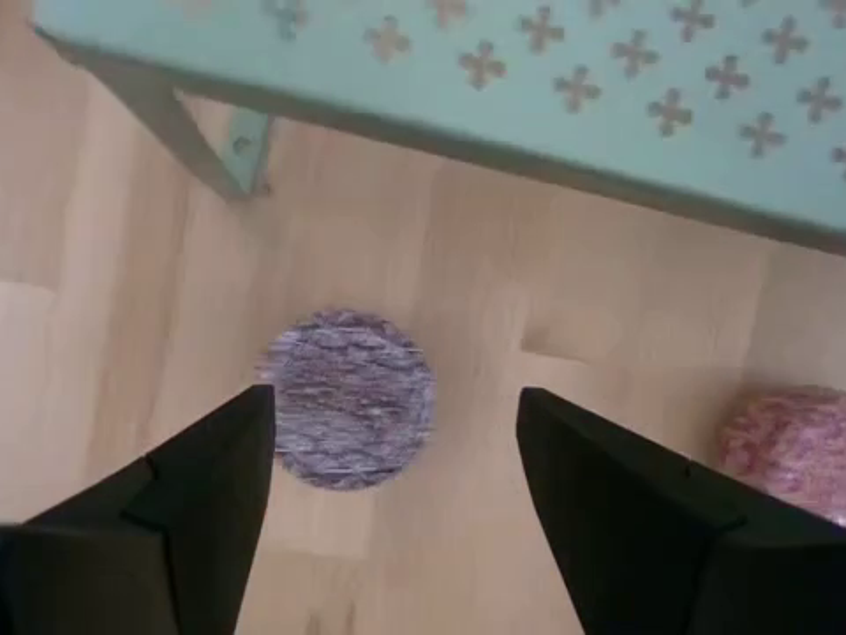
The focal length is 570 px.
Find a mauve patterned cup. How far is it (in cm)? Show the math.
Position in the image: (346, 371)
Opposite edges: (335, 311), (367, 486)
Apparent size = sqrt((367 - 335)^2 + (486 - 311)^2) = 178 px
Actual size: about 5.9 cm
Distance = focal length * actual size / apparent size = 570 * 5.9 / 178 = 18.9 cm
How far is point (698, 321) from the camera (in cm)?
23.1
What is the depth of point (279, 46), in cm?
9.0
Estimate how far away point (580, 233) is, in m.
0.228
